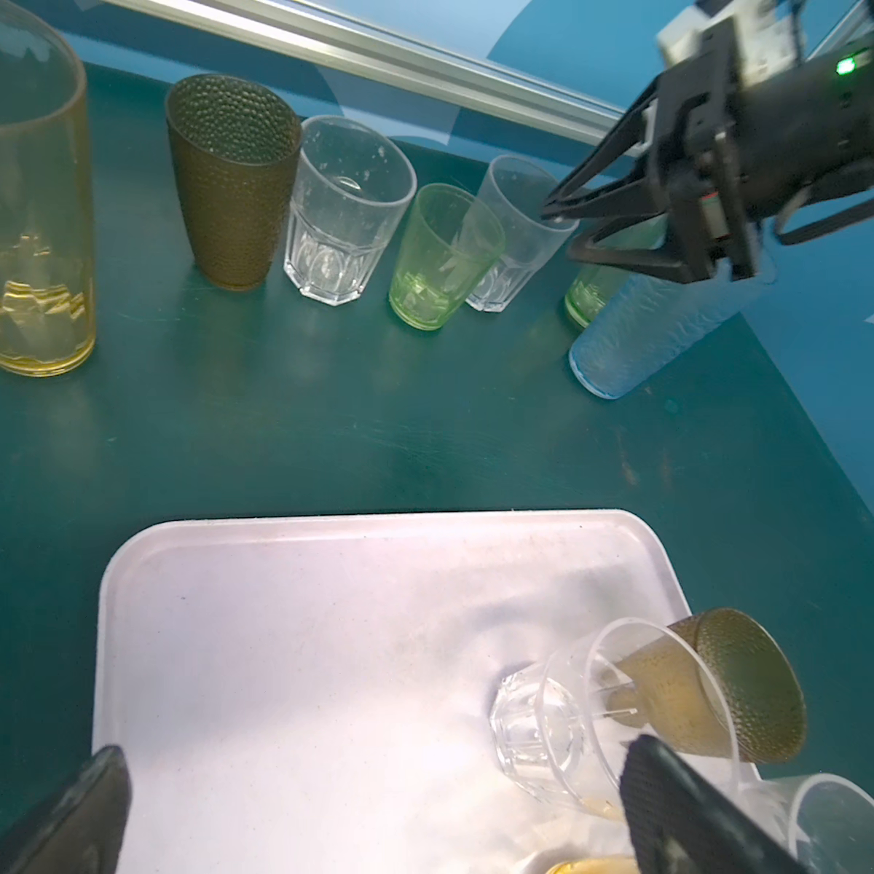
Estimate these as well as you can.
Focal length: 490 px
<question>Seen in this image, does the gripper lie left or right of the short brown dimpled plastic tumbler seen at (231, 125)?
A) right
B) left</question>
<answer>A)</answer>
<question>Considering only the image's vertical axis, to reach the short brown dimpled plastic tumbler, which way does the tray seen at (309, 650) need to move?
A) down
B) up</question>
<answer>B)</answer>
<question>Tell me if the gripper is on the right or left side of the tray seen at (309, 650) as shown in the photo.
A) left
B) right</question>
<answer>B)</answer>
<question>Does pushing the gripper 70 cm ahead make its fingertips undershoot the short brown dimpled plastic tumbler?
A) No
B) Yes</question>
<answer>A)</answer>
